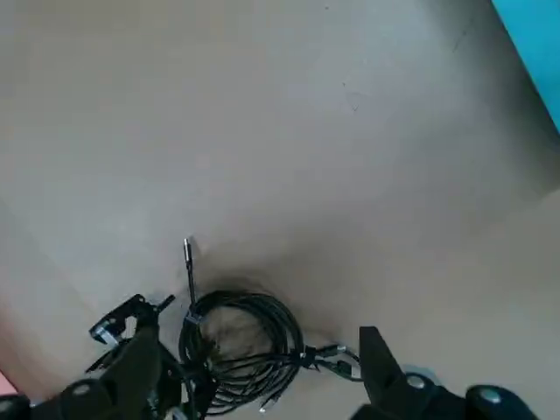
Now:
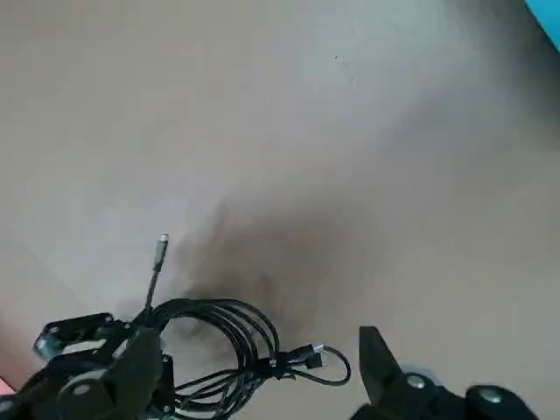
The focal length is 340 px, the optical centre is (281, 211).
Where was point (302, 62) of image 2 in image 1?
[312, 85]
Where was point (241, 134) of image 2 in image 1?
[246, 144]
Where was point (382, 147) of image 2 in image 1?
[377, 174]
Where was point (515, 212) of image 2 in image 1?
[492, 251]
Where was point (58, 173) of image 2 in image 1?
[64, 157]
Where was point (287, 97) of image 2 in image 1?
[294, 116]
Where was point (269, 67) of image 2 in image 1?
[281, 85]
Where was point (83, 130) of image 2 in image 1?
[95, 120]
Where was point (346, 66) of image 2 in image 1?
[353, 94]
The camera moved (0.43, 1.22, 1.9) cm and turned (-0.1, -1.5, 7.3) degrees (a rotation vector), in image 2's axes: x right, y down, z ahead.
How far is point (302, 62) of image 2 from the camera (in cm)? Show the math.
In image 1: (312, 85)
Lens distortion: small
With the camera's turn undone = (312, 85) rotated by (0.1, 1.5, -7.3) degrees = (305, 81)
Shift in y = 81 − 62 = 19 px
Pixels from centre = 81 − 211 = -130 px
Depth = (focal length × move down − pixels from centre × move ahead) / shift = (340 × 1.22 − (-130) × 1.9) / 19 = (414.8 − (-247)) / 19 = 661.8 / 19 = 34.8 cm
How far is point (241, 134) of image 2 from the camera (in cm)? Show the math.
In image 1: (246, 144)
Lens distortion: small
With the camera's turn undone = (246, 144) rotated by (0.1, 1.5, -7.3) degrees = (247, 148)
Shift in y = 148 − 134 = 14 px
Pixels from centre = 148 − 211 = -63 px
Depth = (focal length × move down − pixels from centre × move ahead) / shift = (340 × 1.22 − (-63) × 1.9) / 14 = (414.8 − (-119.7)) / 14 = 534.5 / 14 = 38.2 cm
